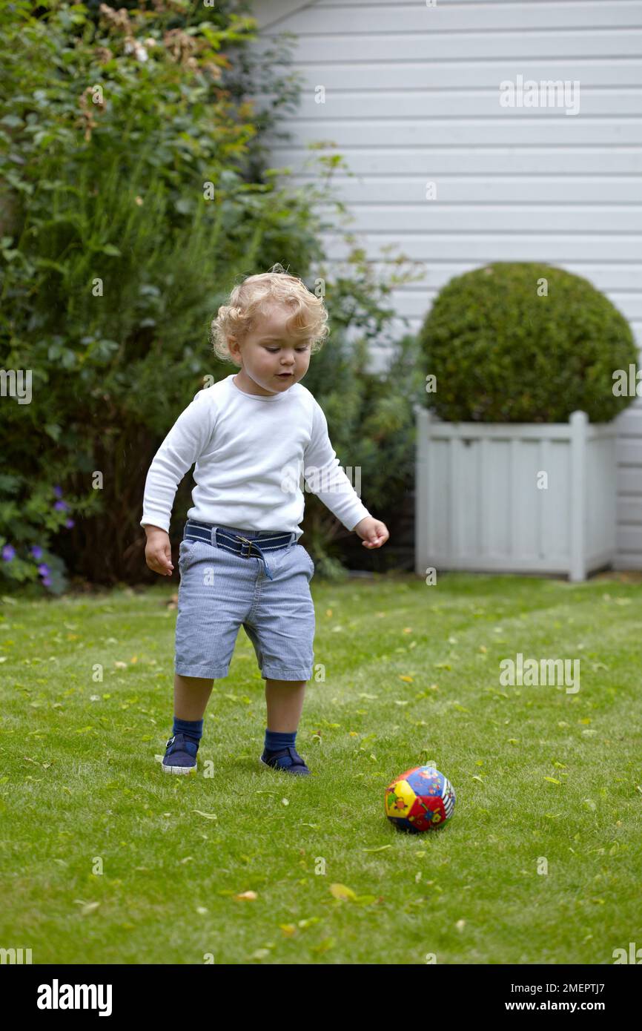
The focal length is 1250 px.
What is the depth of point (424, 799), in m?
2.932
